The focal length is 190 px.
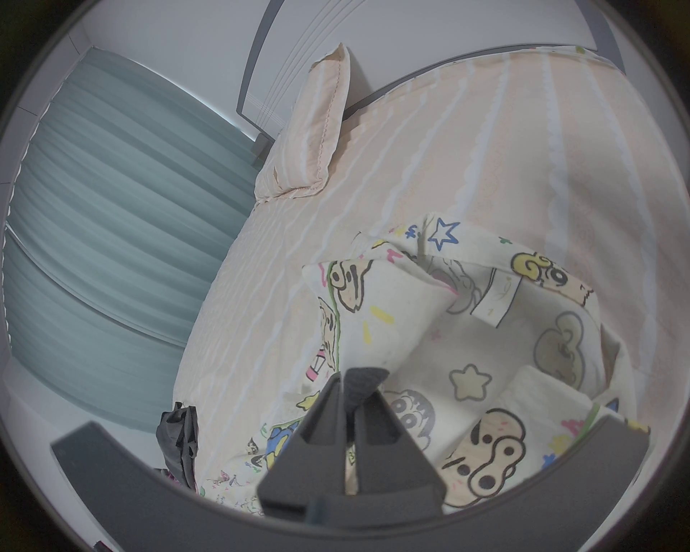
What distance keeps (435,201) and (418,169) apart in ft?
0.215

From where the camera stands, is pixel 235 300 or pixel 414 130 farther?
pixel 235 300

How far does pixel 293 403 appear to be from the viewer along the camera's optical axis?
0.134m

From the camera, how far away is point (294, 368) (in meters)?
0.186

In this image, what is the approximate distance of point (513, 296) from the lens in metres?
0.073

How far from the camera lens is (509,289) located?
0.245ft

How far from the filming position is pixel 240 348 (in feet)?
0.994

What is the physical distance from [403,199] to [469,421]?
193 mm

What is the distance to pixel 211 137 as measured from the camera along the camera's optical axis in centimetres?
98.8

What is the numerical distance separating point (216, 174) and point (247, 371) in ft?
4.873

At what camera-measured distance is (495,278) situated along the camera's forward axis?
0.269 ft

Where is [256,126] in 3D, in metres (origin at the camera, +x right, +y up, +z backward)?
(-0.534, 0.909, -0.873)

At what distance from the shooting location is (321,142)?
0.375m

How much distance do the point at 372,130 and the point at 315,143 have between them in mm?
132

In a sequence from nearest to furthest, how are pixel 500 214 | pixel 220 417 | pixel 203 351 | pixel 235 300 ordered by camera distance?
1. pixel 500 214
2. pixel 220 417
3. pixel 235 300
4. pixel 203 351

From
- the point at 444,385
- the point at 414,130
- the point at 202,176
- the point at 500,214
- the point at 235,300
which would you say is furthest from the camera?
the point at 202,176

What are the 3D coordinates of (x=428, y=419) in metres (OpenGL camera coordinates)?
(0.046, -0.078, -0.082)

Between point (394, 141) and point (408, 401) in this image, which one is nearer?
point (408, 401)

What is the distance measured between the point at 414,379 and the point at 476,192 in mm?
153

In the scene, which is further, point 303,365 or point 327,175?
point 327,175

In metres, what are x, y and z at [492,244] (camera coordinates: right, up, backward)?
(0.083, 0.018, -0.088)

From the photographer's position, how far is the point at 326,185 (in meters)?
0.350

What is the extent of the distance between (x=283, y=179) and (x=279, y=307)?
36.5 centimetres
